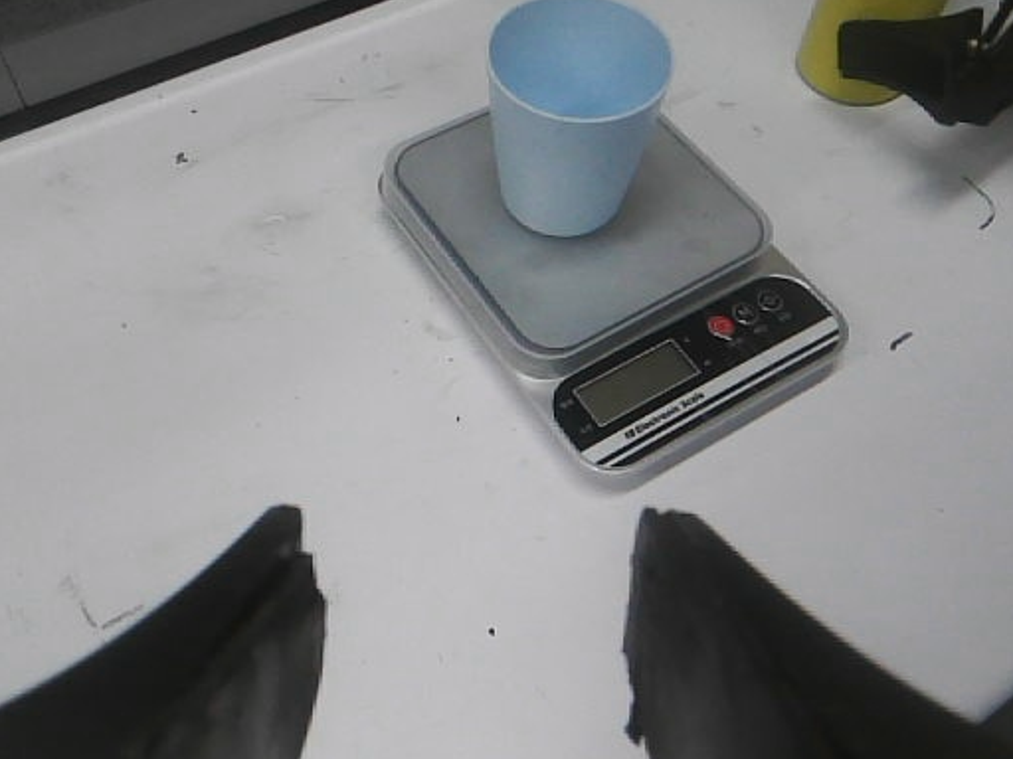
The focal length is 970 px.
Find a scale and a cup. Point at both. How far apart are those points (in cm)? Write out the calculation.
Scale: pixel (653, 331), depth ≈ 43.1 cm
Cup: pixel (578, 62), depth ≈ 42.3 cm
Difference in the image plane ≈ 12.2 cm
Depth difference = 43.1 - 42.3 = 0.8 cm
Total distance = √(difference in the image plane² + depth difference²) = √(12.2² + 0.8²) = 12.2 cm
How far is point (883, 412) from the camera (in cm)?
43.7
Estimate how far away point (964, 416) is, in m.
0.438
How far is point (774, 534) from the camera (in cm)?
40.3
